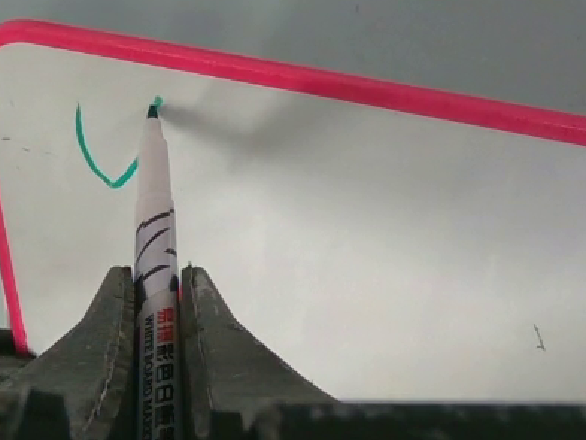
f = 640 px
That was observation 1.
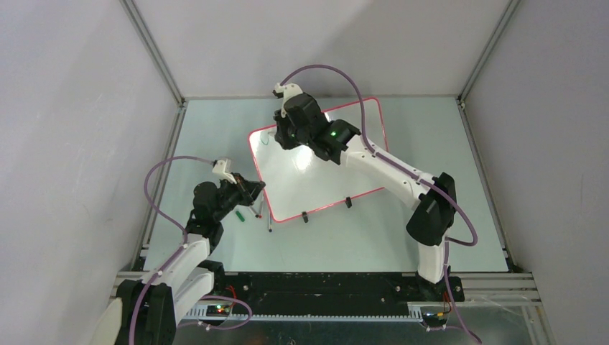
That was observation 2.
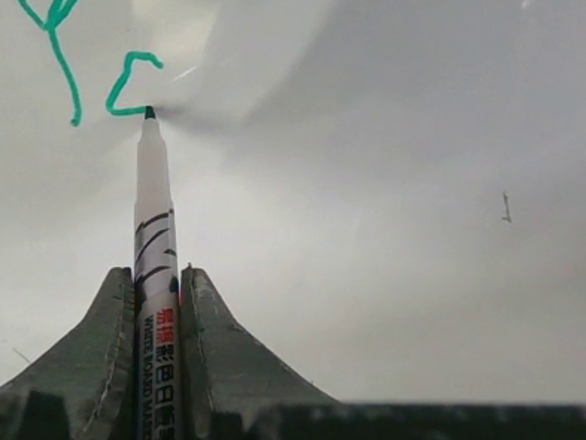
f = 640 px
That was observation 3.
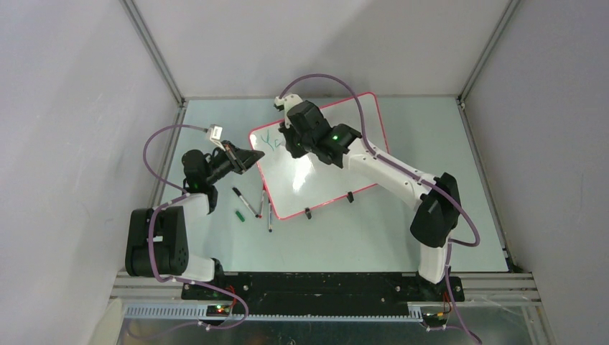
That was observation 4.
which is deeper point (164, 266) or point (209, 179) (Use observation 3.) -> point (209, 179)
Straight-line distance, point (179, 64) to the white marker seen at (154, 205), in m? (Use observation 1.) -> 0.042 metres
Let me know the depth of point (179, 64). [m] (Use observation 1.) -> 0.169 metres
